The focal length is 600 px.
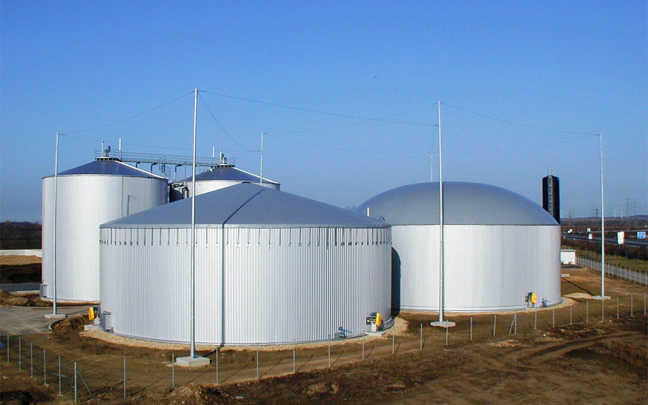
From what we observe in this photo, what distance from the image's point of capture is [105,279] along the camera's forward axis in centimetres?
3434

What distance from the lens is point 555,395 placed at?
2170 cm

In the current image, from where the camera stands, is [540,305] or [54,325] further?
[540,305]

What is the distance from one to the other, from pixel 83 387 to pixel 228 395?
5840 mm

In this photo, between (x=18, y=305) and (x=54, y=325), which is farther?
(x=18, y=305)

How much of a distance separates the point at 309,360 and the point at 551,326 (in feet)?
58.0

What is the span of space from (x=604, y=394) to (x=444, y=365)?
6.34m

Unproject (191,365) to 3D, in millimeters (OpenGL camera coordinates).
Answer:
(-5629, -6919, -25391)

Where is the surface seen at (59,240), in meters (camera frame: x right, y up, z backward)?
(-22.12, -3.16, -49.94)

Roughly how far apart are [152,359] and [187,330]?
2.96 metres

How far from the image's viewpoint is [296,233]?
2986cm

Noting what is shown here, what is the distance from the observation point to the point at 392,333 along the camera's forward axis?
3284 centimetres

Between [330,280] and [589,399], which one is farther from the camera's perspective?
[330,280]

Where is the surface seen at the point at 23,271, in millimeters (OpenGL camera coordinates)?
(-37566, -8614, -74500)

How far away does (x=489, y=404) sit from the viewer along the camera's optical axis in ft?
67.4

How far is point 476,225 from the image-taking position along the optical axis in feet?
137

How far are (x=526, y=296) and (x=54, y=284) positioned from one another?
32.6 meters

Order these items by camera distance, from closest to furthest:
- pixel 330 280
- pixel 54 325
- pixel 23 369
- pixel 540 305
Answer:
pixel 23 369 → pixel 330 280 → pixel 54 325 → pixel 540 305

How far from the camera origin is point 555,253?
4578cm

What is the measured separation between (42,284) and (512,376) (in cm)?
4196

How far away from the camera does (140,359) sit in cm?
2694

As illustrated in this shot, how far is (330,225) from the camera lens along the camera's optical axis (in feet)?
101

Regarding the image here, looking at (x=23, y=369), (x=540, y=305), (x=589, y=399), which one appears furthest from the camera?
(x=540, y=305)
